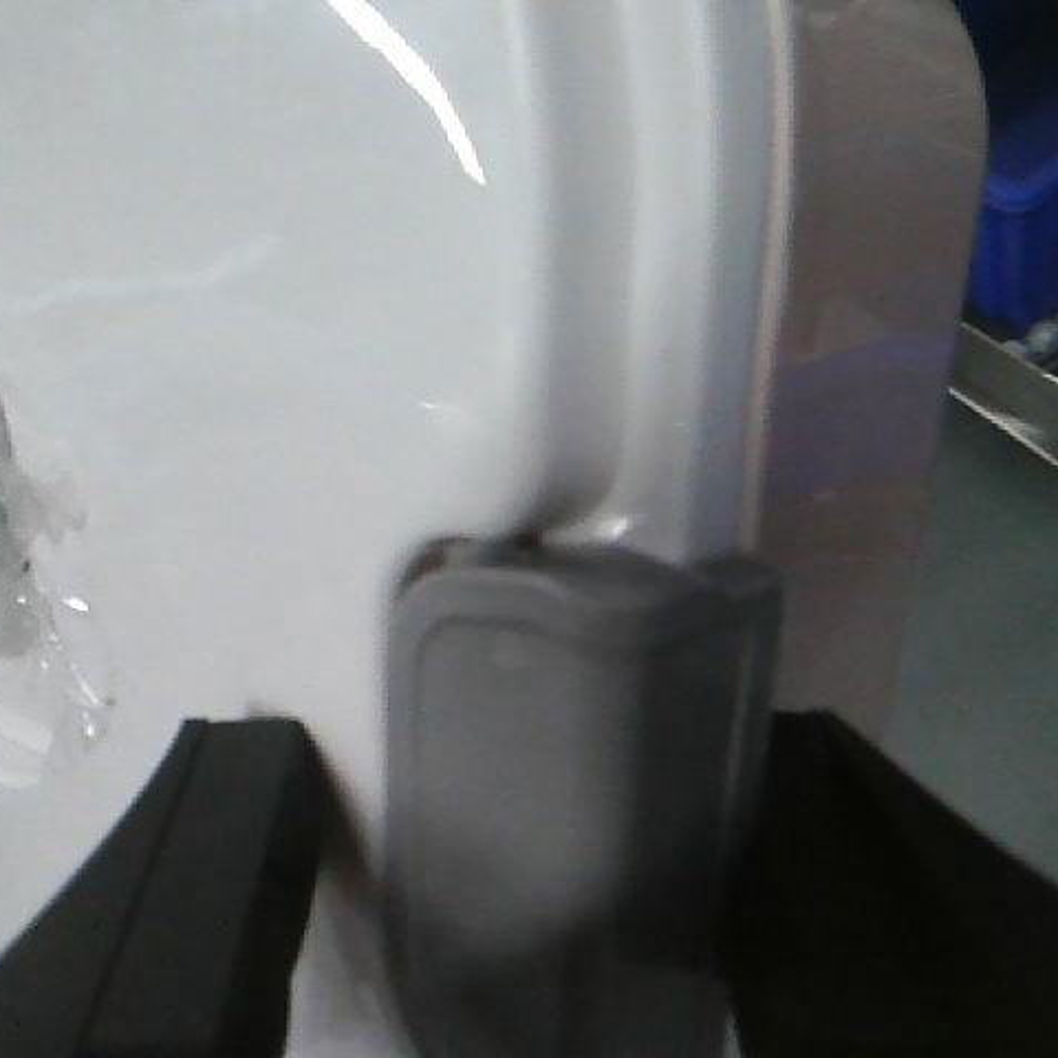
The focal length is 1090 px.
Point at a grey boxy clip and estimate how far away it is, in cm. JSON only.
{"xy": [580, 688], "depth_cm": 7.9}
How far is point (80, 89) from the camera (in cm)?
9.8
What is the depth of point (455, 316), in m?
0.082
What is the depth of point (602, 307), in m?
0.079
